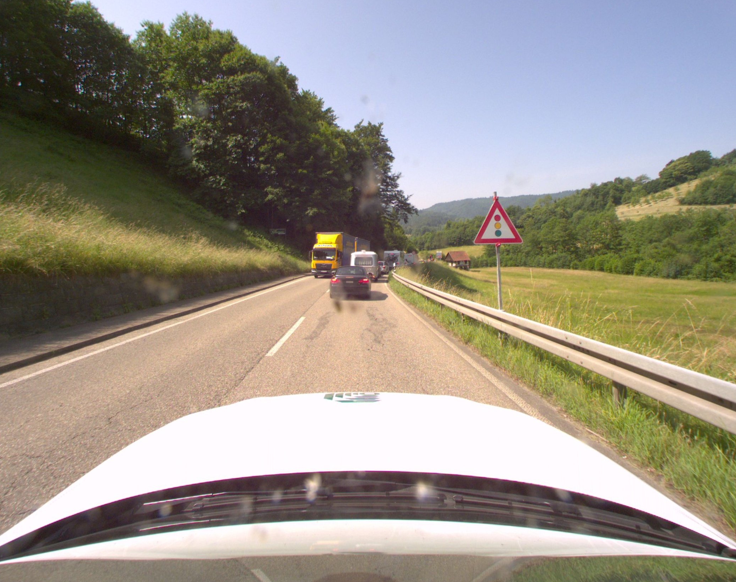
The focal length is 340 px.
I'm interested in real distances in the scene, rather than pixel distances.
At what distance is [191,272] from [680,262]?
106 m

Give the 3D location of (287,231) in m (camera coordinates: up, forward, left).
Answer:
(8.99, 50.90, 12.36)

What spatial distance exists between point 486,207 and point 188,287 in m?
12.3

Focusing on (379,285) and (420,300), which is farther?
(379,285)

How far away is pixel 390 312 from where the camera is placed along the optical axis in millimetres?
10771

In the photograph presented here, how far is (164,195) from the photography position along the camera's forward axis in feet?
120

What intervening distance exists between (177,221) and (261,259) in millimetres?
8978

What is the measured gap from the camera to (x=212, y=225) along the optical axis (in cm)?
3419

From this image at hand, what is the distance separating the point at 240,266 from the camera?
2000 cm

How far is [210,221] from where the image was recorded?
113 feet

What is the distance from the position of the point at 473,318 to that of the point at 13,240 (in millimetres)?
10089

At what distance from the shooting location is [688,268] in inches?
3273

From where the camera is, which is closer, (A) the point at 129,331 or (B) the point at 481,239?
(B) the point at 481,239

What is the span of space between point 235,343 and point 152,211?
958 inches

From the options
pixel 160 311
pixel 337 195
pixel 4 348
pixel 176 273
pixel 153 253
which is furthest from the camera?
pixel 337 195

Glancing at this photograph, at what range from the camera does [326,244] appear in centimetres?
2962

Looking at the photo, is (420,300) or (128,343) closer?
(128,343)

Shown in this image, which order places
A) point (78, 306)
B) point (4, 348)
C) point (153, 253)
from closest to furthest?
point (4, 348) → point (78, 306) → point (153, 253)

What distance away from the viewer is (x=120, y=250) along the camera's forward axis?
1016 centimetres

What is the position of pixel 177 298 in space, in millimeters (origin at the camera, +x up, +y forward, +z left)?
(-292, 12695, 7277)

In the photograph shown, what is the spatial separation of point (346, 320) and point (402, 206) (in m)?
70.8

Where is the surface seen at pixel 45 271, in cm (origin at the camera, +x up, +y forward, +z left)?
(43, 731, 729)

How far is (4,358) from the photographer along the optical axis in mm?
5135
